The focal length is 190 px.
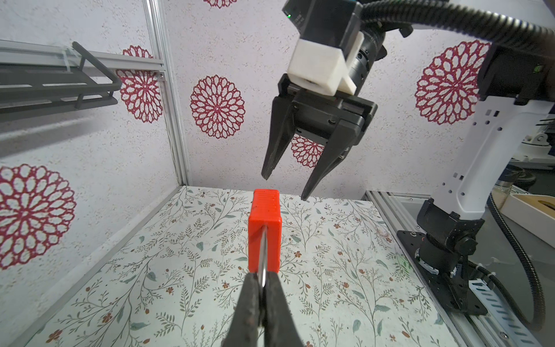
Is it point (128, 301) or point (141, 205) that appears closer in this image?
point (128, 301)

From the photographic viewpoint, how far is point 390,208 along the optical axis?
2.097 feet

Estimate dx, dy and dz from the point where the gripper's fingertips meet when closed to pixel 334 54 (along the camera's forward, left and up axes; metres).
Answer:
(0.021, -0.044, 0.116)

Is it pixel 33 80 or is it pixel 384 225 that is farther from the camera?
pixel 384 225

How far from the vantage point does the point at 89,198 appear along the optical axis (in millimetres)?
469

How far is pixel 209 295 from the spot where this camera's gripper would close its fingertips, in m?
0.362

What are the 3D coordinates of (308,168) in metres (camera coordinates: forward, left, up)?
(0.726, -0.177, 0.011)

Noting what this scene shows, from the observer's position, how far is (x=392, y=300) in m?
0.377

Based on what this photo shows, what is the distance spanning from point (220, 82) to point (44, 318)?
2.226 feet

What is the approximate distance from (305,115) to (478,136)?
33.5 centimetres

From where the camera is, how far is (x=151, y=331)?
1.099ft

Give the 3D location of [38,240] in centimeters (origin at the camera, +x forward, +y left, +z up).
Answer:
(37.6, 43.1, -12.6)

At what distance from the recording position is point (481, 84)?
0.318 m

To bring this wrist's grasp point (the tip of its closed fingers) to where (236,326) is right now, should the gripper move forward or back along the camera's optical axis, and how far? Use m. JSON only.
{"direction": "back", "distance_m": 0.031}

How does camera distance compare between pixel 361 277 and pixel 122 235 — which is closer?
pixel 361 277

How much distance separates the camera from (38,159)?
36.9 centimetres

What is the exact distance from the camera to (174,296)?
1.275 feet

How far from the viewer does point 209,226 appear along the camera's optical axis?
566 millimetres

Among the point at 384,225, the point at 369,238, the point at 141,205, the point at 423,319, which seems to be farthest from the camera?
the point at 141,205

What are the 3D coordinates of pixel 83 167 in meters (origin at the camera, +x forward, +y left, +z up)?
(0.452, 0.411, 0.009)

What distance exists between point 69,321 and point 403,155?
0.945 meters

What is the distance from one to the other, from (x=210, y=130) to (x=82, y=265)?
1.658ft

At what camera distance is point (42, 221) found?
0.382 meters

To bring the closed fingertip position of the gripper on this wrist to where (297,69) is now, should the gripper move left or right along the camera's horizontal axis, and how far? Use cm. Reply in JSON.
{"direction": "right", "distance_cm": 2.5}

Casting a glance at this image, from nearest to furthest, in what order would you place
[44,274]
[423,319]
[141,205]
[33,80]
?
[33,80] < [423,319] < [44,274] < [141,205]

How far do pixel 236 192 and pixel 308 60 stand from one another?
631 millimetres

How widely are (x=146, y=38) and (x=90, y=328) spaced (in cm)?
69.6
